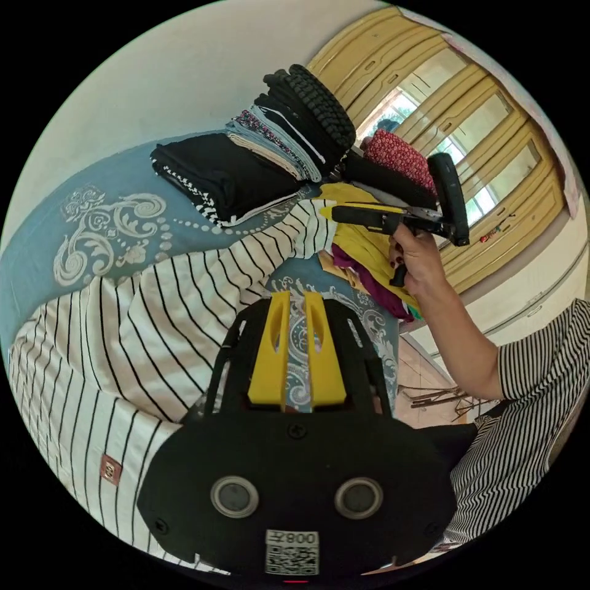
depth of the spot at pixel (189, 251): 22 cm
the spot at pixel (352, 386) z-depth: 6 cm
the spot at pixel (222, 309) z-depth: 21 cm
the spot at pixel (262, 150) distance from viewpoint: 35 cm
range the spot at pixel (389, 365) to the spot at pixel (222, 309): 37 cm
closest between the spot at pixel (389, 365) and the spot at pixel (196, 337): The spot at pixel (196, 337)
the spot at pixel (262, 150) to the spot at pixel (196, 337) dist: 47 cm
